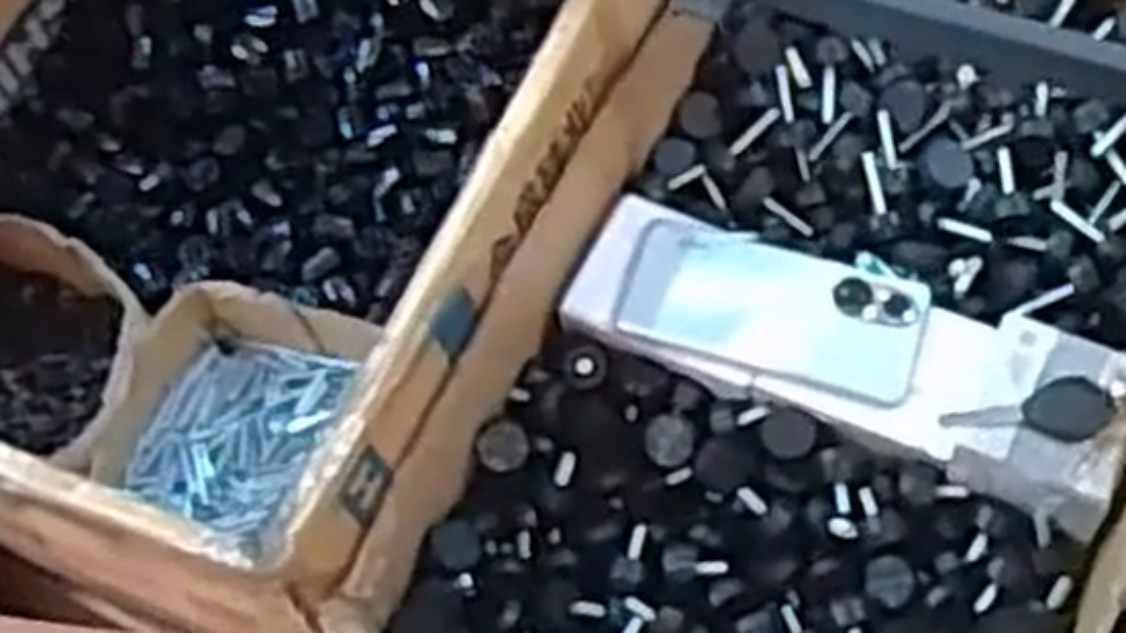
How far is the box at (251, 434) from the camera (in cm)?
87.7
